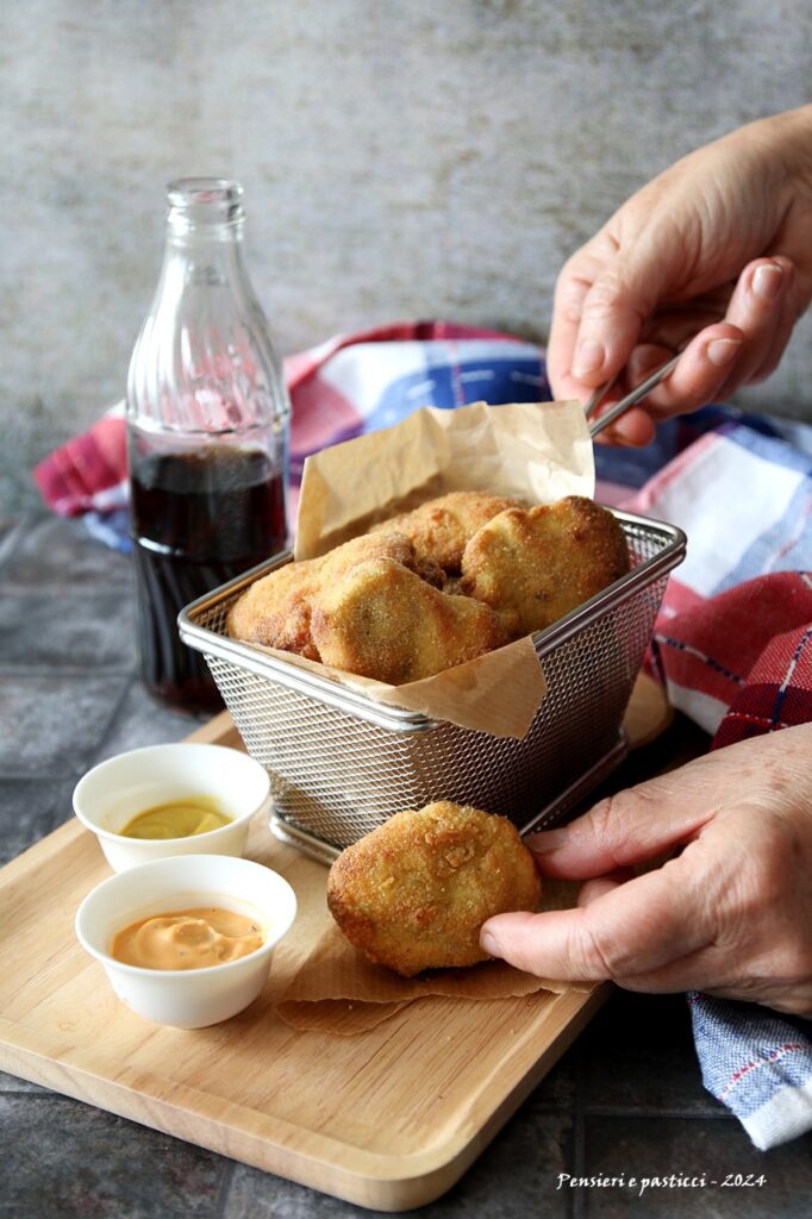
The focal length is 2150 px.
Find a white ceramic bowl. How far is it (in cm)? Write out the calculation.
Position in the image: (173, 896)
Endpoints: (86, 950), (295, 913)
Size in the image = sqrt((295 - 86)^2 + (950 - 913)^2) = 212 px
Physical size: about 5.9 cm
Distance = focal length * physical size / size in the image = 2150 * 5.9 / 212 = 59.8 cm
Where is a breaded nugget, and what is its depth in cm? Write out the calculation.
Position in the image: (429, 885)
Endpoints: (337, 919), (529, 854)
Size in the image = sqrt((529 - 337)^2 + (919 - 854)^2) = 203 px
Physical size: about 5.7 cm
Distance = focal length * physical size / size in the image = 2150 * 5.7 / 203 = 60.4 cm
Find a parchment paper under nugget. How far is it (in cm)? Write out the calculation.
Position in the image: (386, 993)
Endpoints: (278, 1002), (591, 982)
Size in the image = sqrt((591 - 278)^2 + (1002 - 982)^2) = 314 px
Physical size: about 8.8 cm
Distance = focal length * physical size / size in the image = 2150 * 8.8 / 314 = 60.3 cm
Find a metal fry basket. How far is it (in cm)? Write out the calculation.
Position in the image: (423, 754)
Endpoints: (248, 750), (636, 676)
Size in the image = sqrt((636 - 248)^2 + (750 - 676)^2) = 395 px
Physical size: about 12.0 cm
Distance = focal length * physical size / size in the image = 2150 * 12.0 / 395 = 65.3 cm
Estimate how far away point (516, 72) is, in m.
0.892
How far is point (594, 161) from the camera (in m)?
0.904
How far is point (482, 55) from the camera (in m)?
0.890
